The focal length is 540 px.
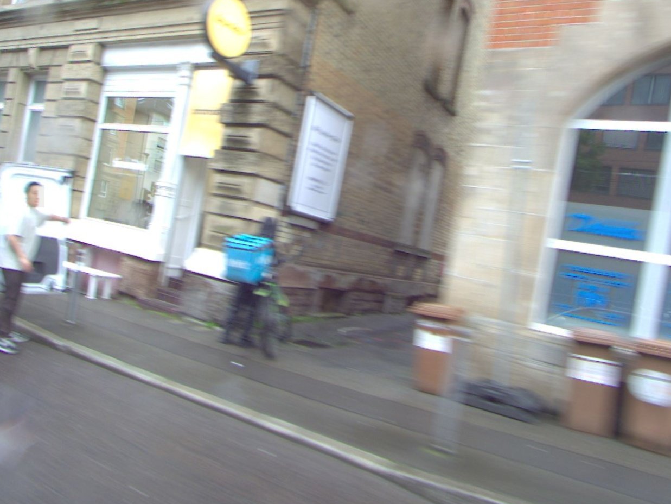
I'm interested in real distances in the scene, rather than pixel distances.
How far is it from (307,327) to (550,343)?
4.17 metres

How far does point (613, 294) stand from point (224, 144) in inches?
215

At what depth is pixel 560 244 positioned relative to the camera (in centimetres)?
592

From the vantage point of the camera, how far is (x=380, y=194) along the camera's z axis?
36.1 feet

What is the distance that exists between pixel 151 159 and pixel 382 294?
5754mm

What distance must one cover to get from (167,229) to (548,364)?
6150 mm

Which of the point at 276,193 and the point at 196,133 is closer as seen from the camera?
the point at 276,193

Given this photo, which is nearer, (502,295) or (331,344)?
(502,295)

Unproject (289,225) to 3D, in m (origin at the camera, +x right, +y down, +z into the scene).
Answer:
(-0.73, -0.41, 8.52)

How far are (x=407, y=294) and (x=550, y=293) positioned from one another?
6989 millimetres

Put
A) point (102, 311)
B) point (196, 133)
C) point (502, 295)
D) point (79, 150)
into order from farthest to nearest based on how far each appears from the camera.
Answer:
point (79, 150) > point (196, 133) > point (102, 311) > point (502, 295)

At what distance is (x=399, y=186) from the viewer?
11.6 meters

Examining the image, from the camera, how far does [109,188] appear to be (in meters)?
10.5

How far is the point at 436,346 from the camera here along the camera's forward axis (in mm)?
5635

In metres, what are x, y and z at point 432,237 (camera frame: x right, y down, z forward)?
(2.47, -0.37, 13.80)

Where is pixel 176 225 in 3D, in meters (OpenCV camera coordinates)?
(-2.72, -0.44, 9.01)

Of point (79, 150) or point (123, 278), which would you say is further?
point (79, 150)

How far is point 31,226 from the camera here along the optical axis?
5.70m

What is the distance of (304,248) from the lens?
8933mm

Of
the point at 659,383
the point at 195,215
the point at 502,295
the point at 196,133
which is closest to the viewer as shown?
the point at 659,383

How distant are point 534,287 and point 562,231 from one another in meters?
0.71

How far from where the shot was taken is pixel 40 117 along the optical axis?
1166 cm

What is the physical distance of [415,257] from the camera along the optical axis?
13092 millimetres
